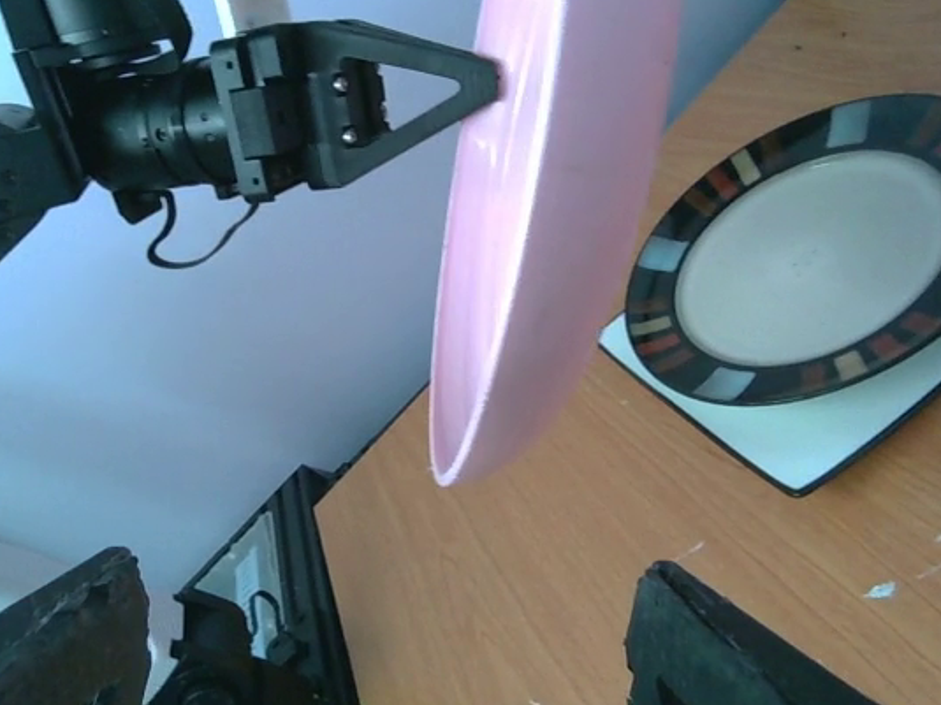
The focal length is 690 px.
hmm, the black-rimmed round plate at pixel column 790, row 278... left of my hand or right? Right.
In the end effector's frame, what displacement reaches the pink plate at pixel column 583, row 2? 3.5 centimeters to the right, 7.1 centimeters up, 7.4 centimeters forward.
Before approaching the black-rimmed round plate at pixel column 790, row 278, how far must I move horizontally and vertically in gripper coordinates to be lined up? 24.2 centimeters to the right, 8.4 centimeters down.
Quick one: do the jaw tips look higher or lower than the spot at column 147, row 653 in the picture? Higher.
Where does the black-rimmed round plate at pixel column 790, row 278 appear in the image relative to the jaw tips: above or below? Above.
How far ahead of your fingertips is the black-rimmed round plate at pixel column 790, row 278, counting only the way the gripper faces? Approximately 32.3 centimeters.
